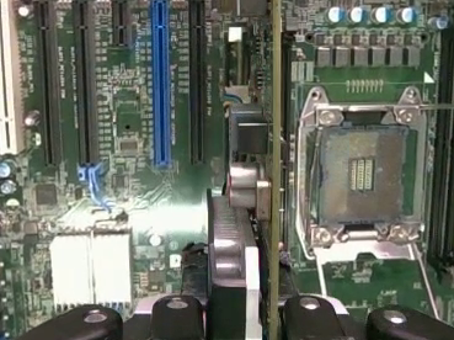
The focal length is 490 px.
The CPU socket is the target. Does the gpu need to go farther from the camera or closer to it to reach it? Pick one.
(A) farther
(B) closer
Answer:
(A) farther
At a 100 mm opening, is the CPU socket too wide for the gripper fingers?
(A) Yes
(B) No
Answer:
(B) No
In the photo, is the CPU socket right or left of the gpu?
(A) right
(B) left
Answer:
(A) right
